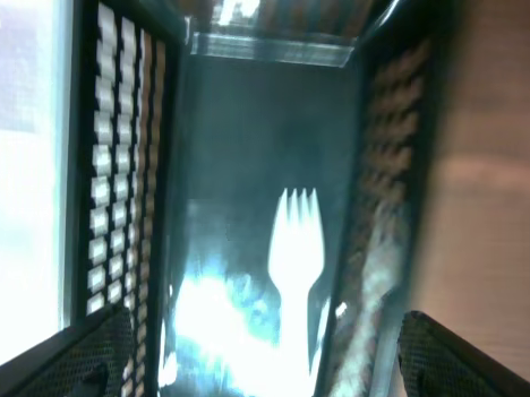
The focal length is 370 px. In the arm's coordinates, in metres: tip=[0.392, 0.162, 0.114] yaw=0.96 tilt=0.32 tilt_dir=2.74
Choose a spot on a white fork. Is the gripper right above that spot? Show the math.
White fork: at (297, 241)
Where the gripper would land: (278, 238)
Error right in the image: about 0.011 m
Error up in the image: about -0.002 m
Image right, in the arm's axes = (cos(yaw), sin(yaw)) = (cos(0.96), sin(0.96)) = (0.574, 0.819)
Image up, in the arm's axes = (-sin(yaw), cos(yaw)) = (-0.819, 0.574)
Move = error right * image right + error up * image up = 0.011 * (0.574, 0.819) + (-0.002) * (-0.819, 0.574) = (0.008, 0.008) m
Goal = tip + move = (0.392, 0.162) + (0.008, 0.008) = (0.400, 0.170) m
Distance to move = sqrt(0.008^2 + 0.008^2) = 0.011 m
Lined up (within 0.02 m)? 0.011 < 0.02, so yes
